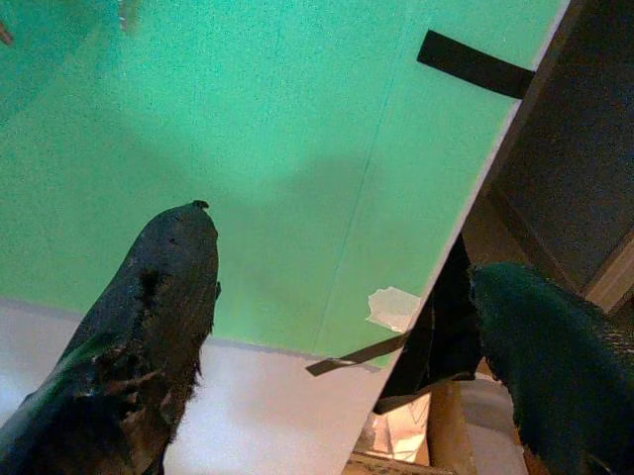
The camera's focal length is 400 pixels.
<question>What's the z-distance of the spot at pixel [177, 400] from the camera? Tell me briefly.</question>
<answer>That's 2.6 inches.</answer>
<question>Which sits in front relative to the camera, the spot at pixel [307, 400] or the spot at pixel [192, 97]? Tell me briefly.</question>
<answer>The spot at pixel [192, 97] is the nearer one.</answer>
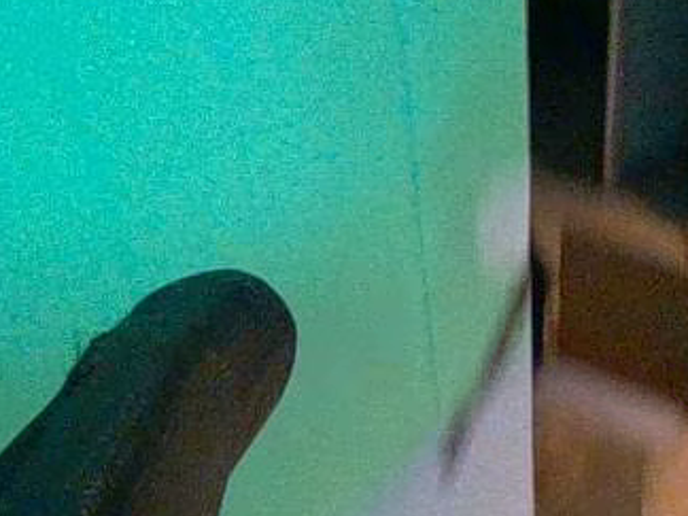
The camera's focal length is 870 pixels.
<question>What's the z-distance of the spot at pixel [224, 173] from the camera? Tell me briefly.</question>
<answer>That's 8.6 inches.</answer>
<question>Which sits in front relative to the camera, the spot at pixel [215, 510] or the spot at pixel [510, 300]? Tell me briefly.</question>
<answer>The spot at pixel [215, 510] is the nearer one.</answer>
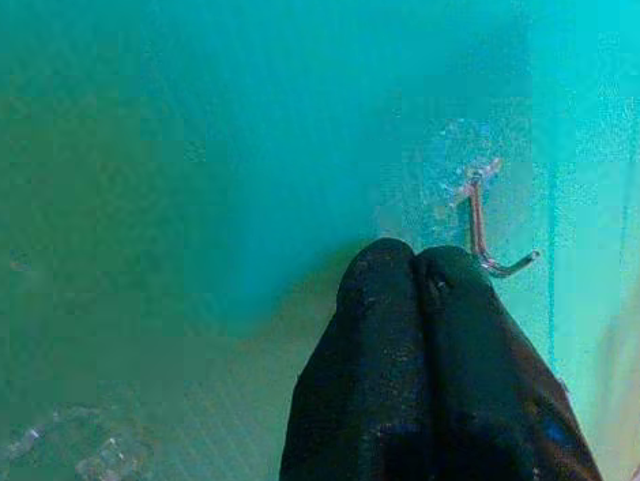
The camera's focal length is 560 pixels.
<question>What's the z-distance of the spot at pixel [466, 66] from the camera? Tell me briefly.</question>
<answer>That's 4.1 inches.</answer>
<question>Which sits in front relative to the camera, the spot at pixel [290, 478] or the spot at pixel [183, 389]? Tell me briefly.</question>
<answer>The spot at pixel [290, 478] is the nearer one.</answer>
